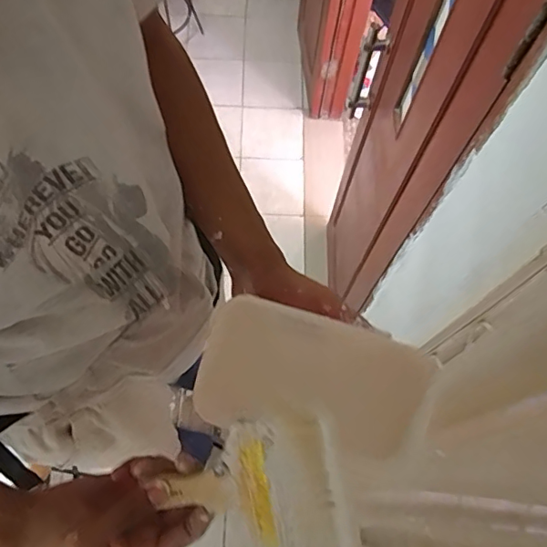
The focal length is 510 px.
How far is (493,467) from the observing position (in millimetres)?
533

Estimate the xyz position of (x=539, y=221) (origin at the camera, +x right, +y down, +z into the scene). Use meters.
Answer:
(0.296, -0.058, 0.569)

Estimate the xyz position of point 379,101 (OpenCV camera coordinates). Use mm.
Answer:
(283, -458, 1358)

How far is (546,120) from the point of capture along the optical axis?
22.91 inches

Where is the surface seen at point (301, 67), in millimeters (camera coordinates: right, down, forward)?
(144, -1063, 2636)

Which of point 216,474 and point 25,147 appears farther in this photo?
point 216,474

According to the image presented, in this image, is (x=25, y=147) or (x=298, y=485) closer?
(x=25, y=147)

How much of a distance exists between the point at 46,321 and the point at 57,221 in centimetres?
9.0

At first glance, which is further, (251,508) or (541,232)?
(541,232)

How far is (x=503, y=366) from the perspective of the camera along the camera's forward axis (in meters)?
0.523

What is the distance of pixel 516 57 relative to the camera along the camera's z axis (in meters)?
0.612

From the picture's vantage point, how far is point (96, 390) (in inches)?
18.61

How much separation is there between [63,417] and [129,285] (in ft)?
0.537

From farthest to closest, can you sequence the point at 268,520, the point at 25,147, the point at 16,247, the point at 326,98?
the point at 326,98 → the point at 268,520 → the point at 16,247 → the point at 25,147

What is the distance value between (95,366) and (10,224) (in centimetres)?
20.3

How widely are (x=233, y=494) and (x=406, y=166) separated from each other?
39.00 inches

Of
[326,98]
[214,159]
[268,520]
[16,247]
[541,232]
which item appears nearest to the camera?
[16,247]

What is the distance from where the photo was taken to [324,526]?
1.064ft

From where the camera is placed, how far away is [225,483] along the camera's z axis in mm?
359

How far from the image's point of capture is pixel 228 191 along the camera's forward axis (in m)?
0.489

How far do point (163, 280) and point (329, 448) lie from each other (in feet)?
0.638

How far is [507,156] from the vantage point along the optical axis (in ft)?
2.224

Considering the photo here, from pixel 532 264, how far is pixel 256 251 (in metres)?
0.327
